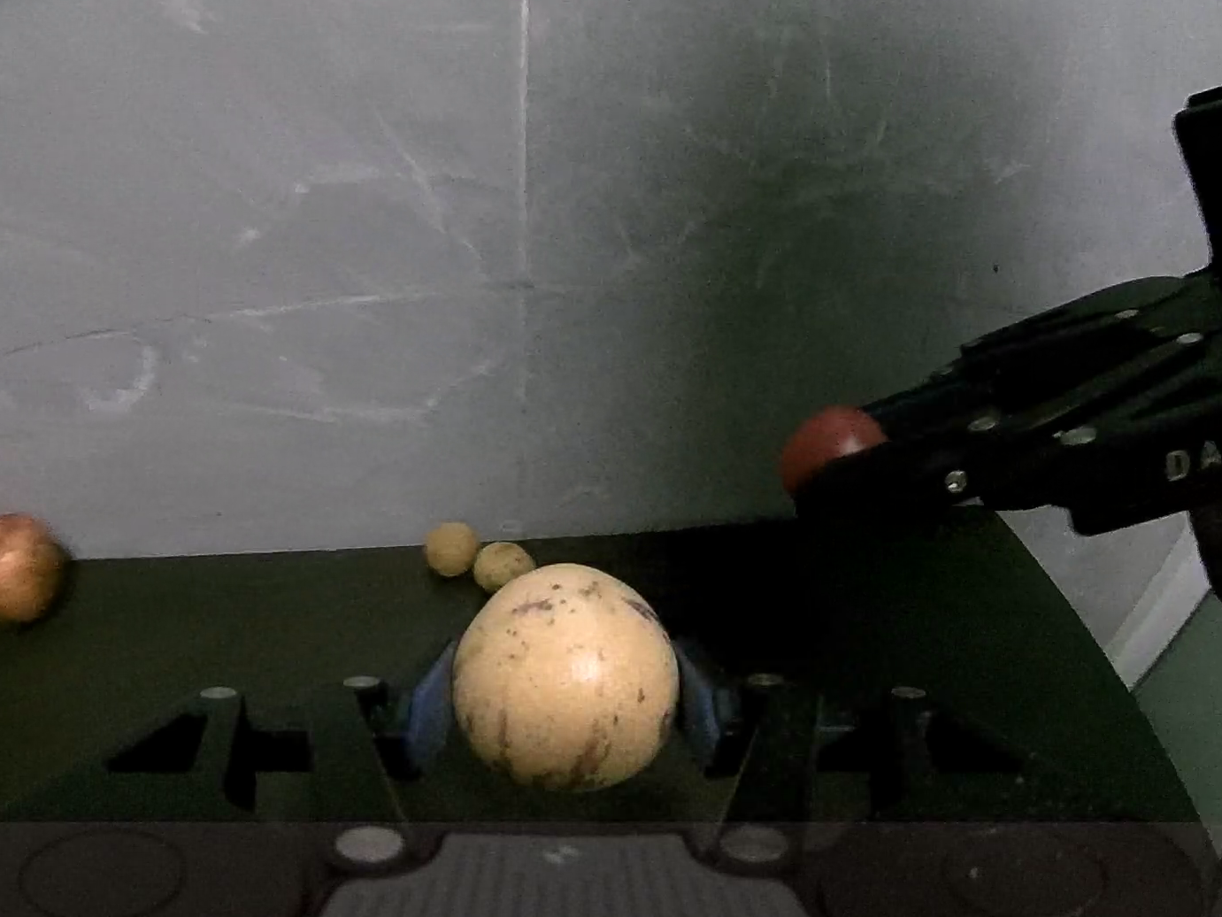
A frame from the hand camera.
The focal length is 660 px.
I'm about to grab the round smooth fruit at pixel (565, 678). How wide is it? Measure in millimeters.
roughly 45 mm
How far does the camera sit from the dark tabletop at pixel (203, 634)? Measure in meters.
roughly 0.287 m
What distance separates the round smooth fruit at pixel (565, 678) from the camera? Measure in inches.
roughly 4.6 in
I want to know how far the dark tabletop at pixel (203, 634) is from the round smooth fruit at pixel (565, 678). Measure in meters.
roughly 0.251 m
